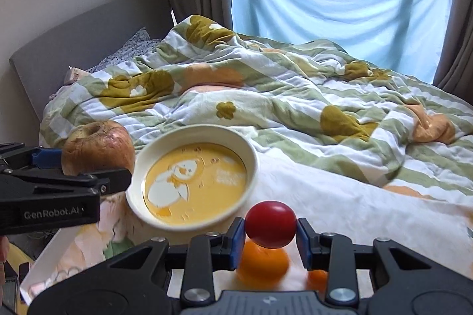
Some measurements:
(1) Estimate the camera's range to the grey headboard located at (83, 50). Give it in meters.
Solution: 0.866 meters
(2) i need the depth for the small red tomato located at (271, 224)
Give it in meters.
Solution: 0.125 meters
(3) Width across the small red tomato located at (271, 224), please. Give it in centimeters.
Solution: 2.8 centimeters
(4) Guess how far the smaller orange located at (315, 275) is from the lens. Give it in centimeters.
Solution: 23.6 centimeters
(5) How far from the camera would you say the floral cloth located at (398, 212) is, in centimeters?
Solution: 31.5 centimeters
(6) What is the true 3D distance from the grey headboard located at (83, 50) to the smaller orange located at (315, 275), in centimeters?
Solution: 133.7 centimeters
